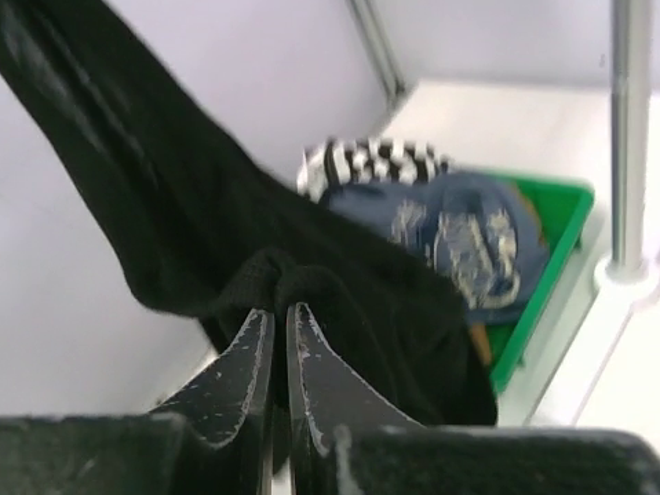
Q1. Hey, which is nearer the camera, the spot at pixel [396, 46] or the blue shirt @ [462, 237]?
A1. The blue shirt @ [462, 237]

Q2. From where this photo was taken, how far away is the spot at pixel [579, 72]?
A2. 74.3 centimeters

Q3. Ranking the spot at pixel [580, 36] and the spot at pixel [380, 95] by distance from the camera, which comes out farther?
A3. The spot at pixel [380, 95]

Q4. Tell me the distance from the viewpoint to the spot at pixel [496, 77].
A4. 82.8 centimeters

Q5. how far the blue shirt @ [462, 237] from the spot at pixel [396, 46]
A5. 46.2 centimeters

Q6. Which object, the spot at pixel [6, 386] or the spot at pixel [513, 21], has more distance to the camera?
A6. The spot at pixel [513, 21]

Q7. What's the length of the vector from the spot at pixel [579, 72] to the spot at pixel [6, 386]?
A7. 82.3 centimeters

